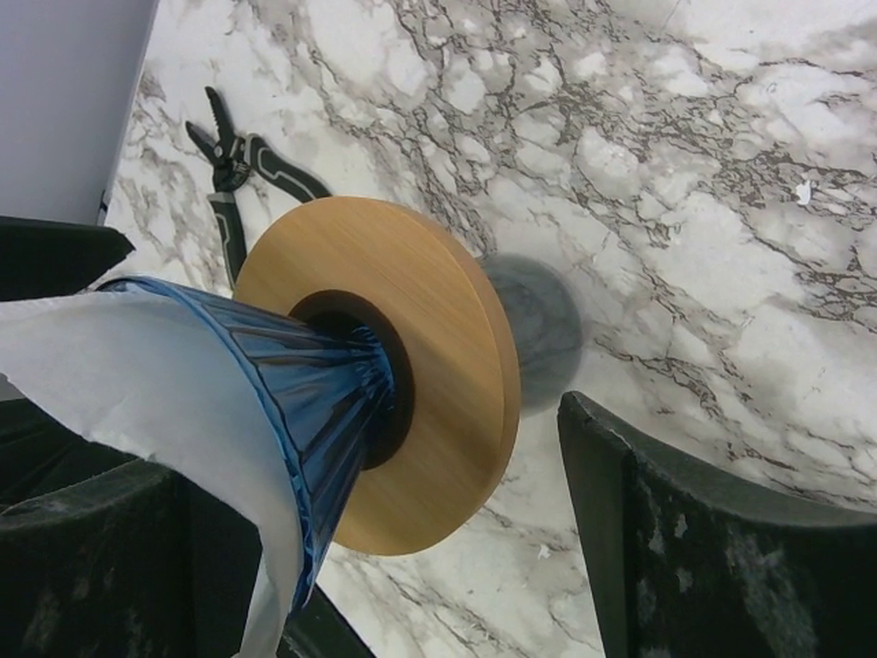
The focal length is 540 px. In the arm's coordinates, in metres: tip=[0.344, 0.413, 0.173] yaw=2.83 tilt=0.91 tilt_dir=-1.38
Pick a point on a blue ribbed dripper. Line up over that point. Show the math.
Blue ribbed dripper: pixel (324, 387)
Spot straight below the gripper: (421, 403)
Gap right in the image ≈ -0.013 m
Gap up in the image ≈ 0.008 m
Image right, in the arm's axes = (cos(yaw), sin(yaw)) = (cos(2.83), sin(2.83)) = (-0.952, 0.307)
Image up, in the arm's axes = (-sin(yaw), cos(yaw)) = (-0.307, -0.952)
Move = gap right × image right + gap up × image up = -0.013 × (-0.952, 0.307) + 0.008 × (-0.307, -0.952) = (0.010, -0.012) m
Goal = tip + move = (0.344, 0.413) + (0.010, -0.012) = (0.354, 0.401) m
Distance to move = √(0.010² + (-0.012)²) = 0.016 m
Lined up to begin with (within 0.02 m)? 0.016 < 0.02, so yes
